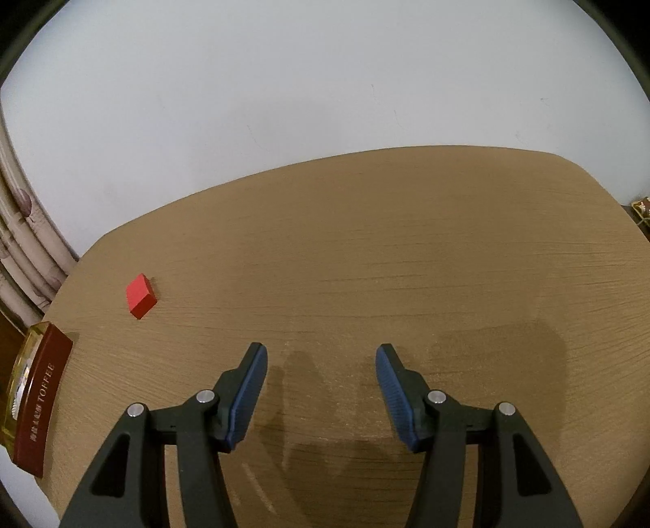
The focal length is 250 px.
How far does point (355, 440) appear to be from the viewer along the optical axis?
0.363ft

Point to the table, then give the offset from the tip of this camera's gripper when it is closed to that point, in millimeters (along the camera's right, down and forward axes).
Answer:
[386, 252], offset (51, -59, 67)

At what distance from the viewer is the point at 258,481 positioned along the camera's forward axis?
0.10 meters

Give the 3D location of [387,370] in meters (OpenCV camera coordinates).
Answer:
(0.028, 0.038, 0.098)

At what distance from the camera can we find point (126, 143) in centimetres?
35.5

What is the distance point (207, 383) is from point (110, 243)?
55.0cm

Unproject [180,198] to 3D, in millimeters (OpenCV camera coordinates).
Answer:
(-304, -177, 459)

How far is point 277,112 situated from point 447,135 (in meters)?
0.26

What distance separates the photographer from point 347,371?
0.455ft

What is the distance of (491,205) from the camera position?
20.7cm

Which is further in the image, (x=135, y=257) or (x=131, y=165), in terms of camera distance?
(x=131, y=165)

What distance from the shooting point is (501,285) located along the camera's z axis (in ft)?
0.49

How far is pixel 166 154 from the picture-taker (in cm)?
38.3

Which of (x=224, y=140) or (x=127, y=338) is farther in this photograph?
(x=224, y=140)

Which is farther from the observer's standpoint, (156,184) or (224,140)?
(156,184)

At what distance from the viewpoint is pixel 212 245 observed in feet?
0.89

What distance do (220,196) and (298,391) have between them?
350mm

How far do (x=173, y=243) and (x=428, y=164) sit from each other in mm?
366
